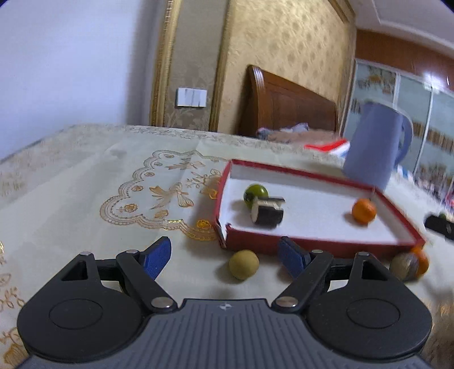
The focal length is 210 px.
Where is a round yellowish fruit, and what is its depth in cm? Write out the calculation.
Location: (243, 264)
Opposite edges: (230, 271), (257, 257)
Apparent size = √((257 - 230)² + (271 - 257)²) = 30 px
Real size ≈ 2.7 cm
Distance = focal length × real size / apparent size = 210 × 2.7 / 30 = 18.9 cm
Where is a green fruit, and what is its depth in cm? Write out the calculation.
Location: (256, 190)
Opposite edges: (244, 200), (264, 187)
Apparent size = √((264 - 244)² + (200 - 187)²) = 24 px
Real size ≈ 3.3 cm
Distance = focal length × real size / apparent size = 210 × 3.3 / 24 = 28.9 cm
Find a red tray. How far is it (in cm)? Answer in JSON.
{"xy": [317, 219], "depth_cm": 29.4}
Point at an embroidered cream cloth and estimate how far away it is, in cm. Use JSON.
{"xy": [101, 190], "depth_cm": 27.8}
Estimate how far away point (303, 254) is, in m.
0.102
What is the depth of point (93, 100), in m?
0.728
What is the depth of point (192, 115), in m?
1.031
